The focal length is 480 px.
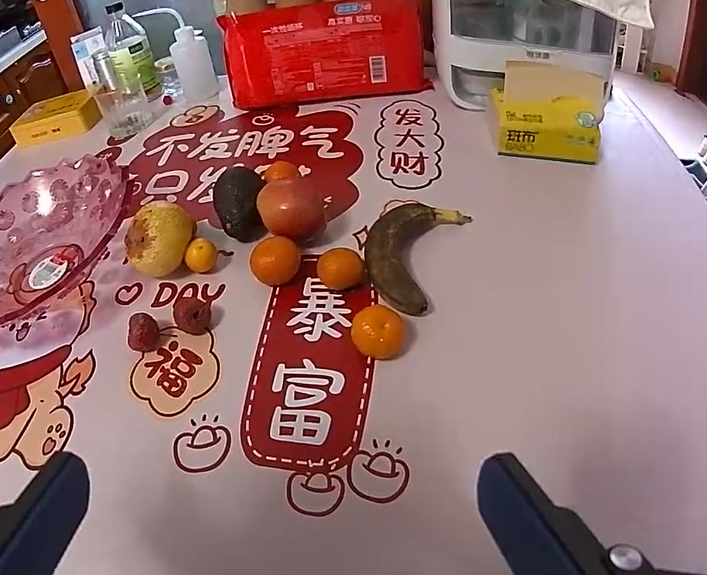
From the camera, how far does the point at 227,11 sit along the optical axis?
0.572 meters

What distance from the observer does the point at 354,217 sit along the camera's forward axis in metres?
0.488

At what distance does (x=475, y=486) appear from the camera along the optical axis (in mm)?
299

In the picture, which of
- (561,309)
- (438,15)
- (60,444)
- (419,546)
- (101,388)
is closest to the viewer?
(419,546)

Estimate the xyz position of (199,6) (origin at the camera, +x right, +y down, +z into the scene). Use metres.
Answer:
(-0.260, -0.524, 0.728)

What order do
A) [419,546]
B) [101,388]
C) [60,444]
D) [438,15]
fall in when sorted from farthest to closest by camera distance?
[438,15] > [101,388] > [60,444] > [419,546]

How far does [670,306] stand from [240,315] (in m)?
0.417

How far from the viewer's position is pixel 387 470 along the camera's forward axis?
311mm

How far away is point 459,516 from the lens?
0.286 metres

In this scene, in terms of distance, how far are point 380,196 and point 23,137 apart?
0.697 metres

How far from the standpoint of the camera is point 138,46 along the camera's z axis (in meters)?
0.679

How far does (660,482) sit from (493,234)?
0.925 ft

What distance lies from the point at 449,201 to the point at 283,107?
0.325 meters

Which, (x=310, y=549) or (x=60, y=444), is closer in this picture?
(x=310, y=549)

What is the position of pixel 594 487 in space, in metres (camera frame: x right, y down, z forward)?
(0.180, 0.139, 0.290)

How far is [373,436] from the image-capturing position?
329 millimetres

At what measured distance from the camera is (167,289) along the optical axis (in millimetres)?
436

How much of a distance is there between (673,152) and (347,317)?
571 millimetres

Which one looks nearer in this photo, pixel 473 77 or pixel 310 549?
pixel 310 549

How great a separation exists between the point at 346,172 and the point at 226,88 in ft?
1.181

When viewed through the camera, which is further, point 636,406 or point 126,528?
point 636,406

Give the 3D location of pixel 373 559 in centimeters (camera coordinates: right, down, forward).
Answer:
(1.8, 17.3, 26.9)

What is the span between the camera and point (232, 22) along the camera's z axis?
57.3 centimetres
